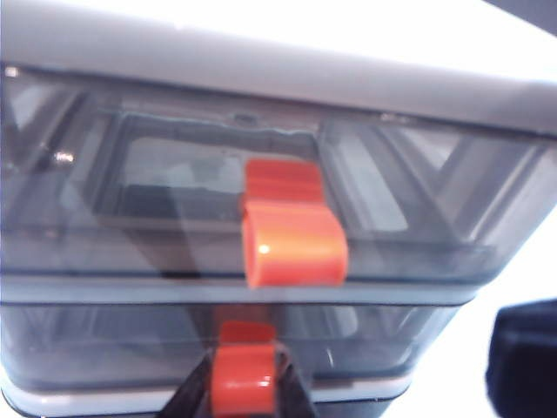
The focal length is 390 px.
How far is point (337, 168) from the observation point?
10.5 cm

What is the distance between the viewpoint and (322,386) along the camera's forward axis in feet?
0.532

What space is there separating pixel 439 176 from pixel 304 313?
6.3 centimetres

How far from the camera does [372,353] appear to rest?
157 mm

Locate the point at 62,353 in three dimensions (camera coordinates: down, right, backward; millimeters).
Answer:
(48, -75, -133)

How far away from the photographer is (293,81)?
8.9 centimetres

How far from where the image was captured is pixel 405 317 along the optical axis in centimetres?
14.5

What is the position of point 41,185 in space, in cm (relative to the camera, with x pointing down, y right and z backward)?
(-0.6, -6.0, -9.8)

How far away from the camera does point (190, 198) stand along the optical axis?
0.104 metres

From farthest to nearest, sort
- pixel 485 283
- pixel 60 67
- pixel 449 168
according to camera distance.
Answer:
pixel 485 283 > pixel 449 168 > pixel 60 67

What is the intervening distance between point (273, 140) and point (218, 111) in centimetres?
1.5

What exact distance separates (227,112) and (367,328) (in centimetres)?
9.7

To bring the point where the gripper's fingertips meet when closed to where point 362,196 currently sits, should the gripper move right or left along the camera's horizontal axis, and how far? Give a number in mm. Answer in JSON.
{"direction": "right", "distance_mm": 31}

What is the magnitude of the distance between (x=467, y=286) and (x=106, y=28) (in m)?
0.129

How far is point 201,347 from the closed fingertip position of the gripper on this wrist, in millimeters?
45

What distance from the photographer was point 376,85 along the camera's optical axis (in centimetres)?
9.2

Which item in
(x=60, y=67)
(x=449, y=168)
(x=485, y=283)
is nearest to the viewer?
(x=60, y=67)

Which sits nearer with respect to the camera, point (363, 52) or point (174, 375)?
point (363, 52)

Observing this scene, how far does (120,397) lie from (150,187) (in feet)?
0.294

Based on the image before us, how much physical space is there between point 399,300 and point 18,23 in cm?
13.0

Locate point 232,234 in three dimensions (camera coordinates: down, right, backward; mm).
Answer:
(7, -15, -110)

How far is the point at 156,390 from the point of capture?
0.480 feet

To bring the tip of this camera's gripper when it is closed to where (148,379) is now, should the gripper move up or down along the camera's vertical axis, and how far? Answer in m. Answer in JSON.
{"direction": "down", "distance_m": 0.024}

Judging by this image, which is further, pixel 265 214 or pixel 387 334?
pixel 387 334

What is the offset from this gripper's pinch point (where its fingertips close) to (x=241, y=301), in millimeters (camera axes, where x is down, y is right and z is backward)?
(-9, -5, -31)

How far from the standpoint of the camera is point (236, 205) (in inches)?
4.17

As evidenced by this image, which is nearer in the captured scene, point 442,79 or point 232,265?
point 442,79
